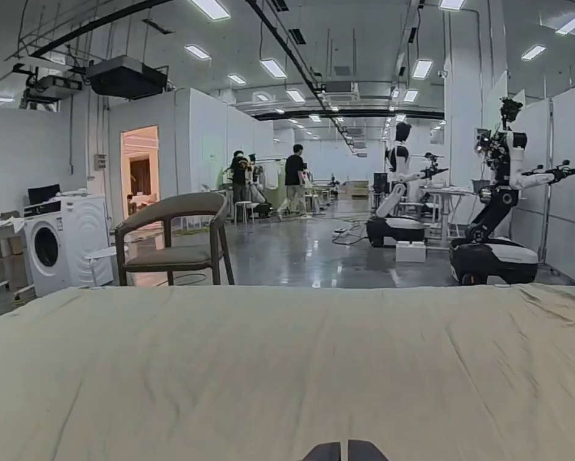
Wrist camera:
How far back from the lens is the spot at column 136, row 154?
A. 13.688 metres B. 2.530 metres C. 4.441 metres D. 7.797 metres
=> D.
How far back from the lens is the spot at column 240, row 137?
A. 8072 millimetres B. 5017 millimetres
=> A.
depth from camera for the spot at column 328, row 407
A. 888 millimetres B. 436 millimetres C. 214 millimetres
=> B.
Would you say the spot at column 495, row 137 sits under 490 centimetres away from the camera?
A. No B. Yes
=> B.
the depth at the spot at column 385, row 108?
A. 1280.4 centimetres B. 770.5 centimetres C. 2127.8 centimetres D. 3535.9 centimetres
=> B.
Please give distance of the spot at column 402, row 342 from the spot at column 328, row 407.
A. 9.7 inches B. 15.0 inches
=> A.
